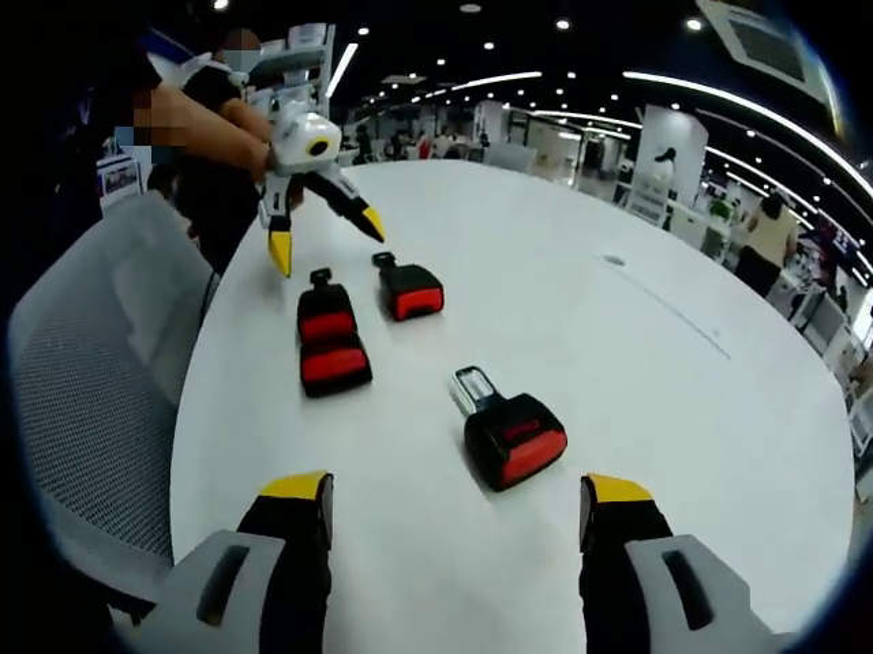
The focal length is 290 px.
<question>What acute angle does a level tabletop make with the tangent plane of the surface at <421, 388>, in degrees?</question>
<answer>0</answer>
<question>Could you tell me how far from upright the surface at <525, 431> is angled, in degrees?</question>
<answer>79</answer>
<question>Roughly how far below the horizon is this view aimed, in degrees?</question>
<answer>38</answer>
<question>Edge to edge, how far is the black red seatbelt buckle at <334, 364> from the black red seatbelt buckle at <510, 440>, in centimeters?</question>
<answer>6</answer>
